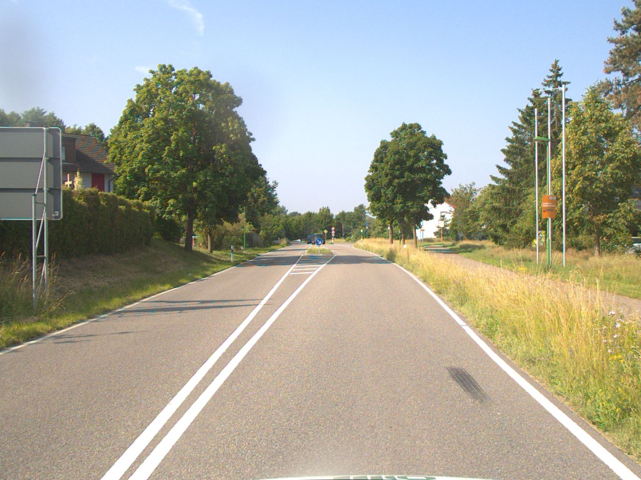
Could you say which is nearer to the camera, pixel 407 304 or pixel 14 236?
pixel 407 304

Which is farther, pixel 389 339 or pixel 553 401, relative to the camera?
pixel 389 339

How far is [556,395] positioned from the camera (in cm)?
633

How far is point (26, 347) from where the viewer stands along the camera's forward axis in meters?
9.62

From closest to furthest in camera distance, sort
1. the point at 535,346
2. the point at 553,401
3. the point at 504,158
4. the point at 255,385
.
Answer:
the point at 553,401
the point at 255,385
the point at 535,346
the point at 504,158

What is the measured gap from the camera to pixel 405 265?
33.1 m

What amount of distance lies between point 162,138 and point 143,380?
2944 cm

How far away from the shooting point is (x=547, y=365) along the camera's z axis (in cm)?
739

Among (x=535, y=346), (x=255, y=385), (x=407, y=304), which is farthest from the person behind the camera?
(x=407, y=304)

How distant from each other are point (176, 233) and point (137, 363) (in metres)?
32.3

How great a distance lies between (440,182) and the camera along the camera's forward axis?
53449 millimetres

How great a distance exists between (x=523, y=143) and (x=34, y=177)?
190 feet

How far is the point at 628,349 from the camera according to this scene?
6450 millimetres

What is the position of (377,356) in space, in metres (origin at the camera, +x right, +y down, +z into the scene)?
(0.73, 1.42, 8.23)

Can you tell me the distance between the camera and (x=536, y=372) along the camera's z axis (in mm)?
7489

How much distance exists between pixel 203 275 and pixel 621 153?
21.4 metres

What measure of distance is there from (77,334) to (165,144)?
29.3m

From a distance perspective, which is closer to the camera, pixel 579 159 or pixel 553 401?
pixel 553 401

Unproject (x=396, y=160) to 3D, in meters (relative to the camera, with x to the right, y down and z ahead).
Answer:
(6.08, -6.05, 51.53)

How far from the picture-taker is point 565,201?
33.2 metres

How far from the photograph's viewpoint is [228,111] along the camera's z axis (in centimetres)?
3614

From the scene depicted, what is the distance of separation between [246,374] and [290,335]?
2840 millimetres

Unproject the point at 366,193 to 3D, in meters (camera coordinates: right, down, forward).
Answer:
(4.39, -4.23, 60.87)
